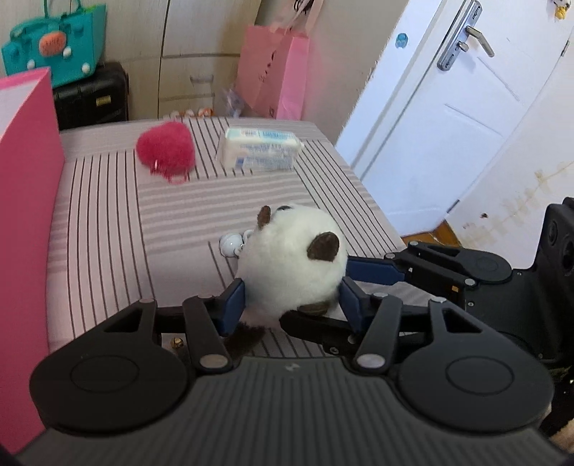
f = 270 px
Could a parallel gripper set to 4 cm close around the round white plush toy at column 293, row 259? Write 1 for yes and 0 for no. 0
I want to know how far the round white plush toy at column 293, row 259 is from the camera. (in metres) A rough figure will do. about 0.14 m
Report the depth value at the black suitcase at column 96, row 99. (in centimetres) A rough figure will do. about 56 cm
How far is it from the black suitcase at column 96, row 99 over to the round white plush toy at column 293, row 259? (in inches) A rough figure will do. about 31 in
